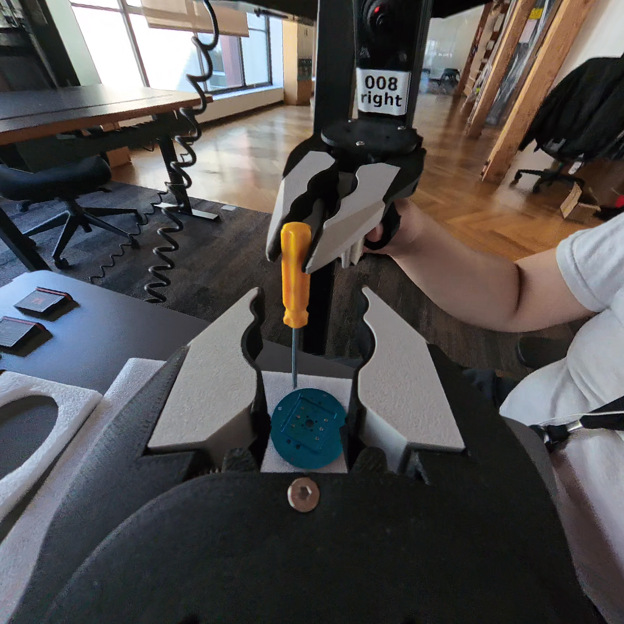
pixel (131, 183) distance to camera - 2.47 meters.
distance from pixel (50, 232) to pixel (339, 107) - 2.31 meters.
real distance pixel (548, 22) to pixel (401, 326) - 7.39 meters.
camera-to-pixel (50, 232) distance - 1.81 meters.
range to pixel (401, 326) - 0.10 meters.
camera depth of pixel (339, 107) - 0.47 meters.
